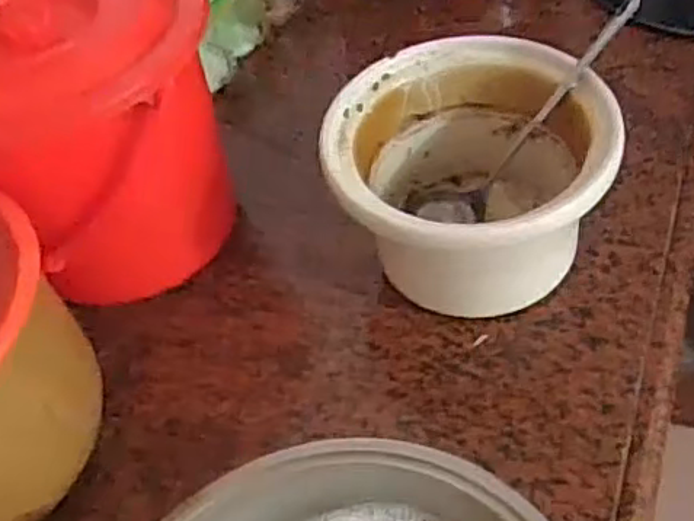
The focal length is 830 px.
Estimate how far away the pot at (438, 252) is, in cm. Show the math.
Endpoints: (318, 154), (624, 154)
Real size ≈ 23.3 cm
Apparent size = 624 - 318 = 306 px
Depth = focal length × real size / apparent size = 830 × 23.3 / 306 = 63.2 cm
